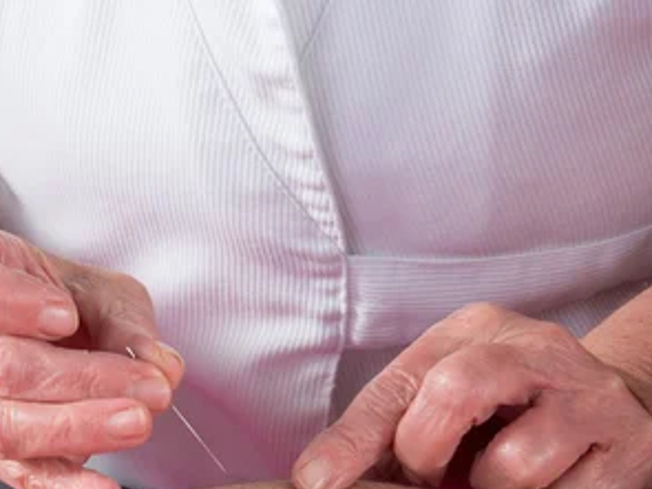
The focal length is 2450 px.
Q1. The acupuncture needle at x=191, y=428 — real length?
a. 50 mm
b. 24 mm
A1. a

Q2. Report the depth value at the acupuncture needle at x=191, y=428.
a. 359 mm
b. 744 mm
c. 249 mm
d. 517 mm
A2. b

